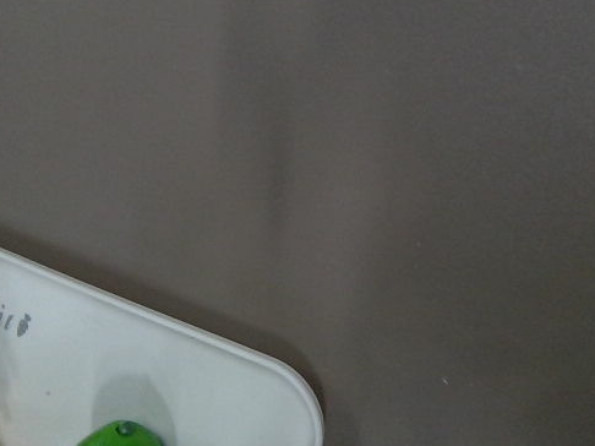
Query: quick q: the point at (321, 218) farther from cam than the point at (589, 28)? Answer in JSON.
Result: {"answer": true}
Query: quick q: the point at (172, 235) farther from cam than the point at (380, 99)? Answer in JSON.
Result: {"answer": true}
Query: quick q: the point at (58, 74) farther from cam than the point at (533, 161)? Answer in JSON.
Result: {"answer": true}
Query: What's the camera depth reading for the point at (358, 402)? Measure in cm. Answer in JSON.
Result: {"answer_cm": 26.7}
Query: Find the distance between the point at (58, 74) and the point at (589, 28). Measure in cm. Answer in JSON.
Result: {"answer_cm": 26.1}
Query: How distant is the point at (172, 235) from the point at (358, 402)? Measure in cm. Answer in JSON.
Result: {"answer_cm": 12.6}
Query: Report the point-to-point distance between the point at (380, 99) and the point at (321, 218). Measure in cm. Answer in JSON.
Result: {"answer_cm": 6.0}
